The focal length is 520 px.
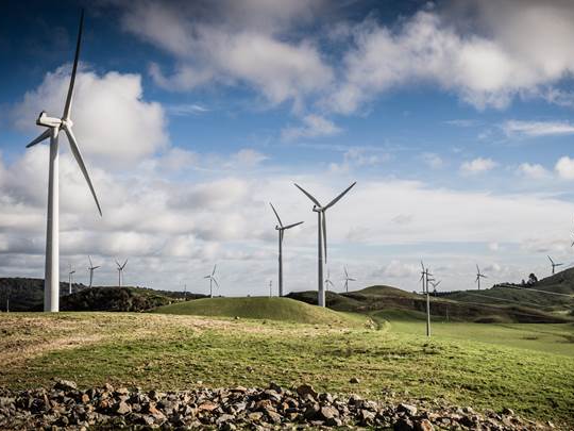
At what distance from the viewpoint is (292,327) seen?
182 ft

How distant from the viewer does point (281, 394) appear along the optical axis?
2150 centimetres

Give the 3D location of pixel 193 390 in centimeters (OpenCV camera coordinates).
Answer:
(-420, 795, 2388)

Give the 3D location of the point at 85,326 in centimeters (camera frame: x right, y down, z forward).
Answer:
(-1720, 951, 4567)

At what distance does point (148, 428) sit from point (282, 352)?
62.5 feet

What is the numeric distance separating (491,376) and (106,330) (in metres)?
31.0

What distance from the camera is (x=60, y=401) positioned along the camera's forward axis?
2141cm

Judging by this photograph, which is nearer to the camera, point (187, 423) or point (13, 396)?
point (187, 423)

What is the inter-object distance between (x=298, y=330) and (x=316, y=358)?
718 inches

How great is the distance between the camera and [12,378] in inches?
1109

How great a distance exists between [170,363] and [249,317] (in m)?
38.7

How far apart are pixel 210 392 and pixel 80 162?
41.5 metres

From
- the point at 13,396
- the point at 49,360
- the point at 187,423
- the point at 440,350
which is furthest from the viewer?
the point at 440,350

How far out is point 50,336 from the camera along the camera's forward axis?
40.3 meters

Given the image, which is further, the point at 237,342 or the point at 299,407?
the point at 237,342

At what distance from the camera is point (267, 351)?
36.0 m

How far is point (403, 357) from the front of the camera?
3545cm

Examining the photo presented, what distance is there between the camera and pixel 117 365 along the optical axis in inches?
1190

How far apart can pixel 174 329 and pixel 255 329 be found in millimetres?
7788

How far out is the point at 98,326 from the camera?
152 feet

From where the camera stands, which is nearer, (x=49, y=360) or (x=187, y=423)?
(x=187, y=423)

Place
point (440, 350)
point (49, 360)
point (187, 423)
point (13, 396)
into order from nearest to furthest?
point (187, 423) < point (13, 396) < point (49, 360) < point (440, 350)

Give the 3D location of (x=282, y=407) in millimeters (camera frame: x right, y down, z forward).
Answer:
(-164, 7253, 19618)
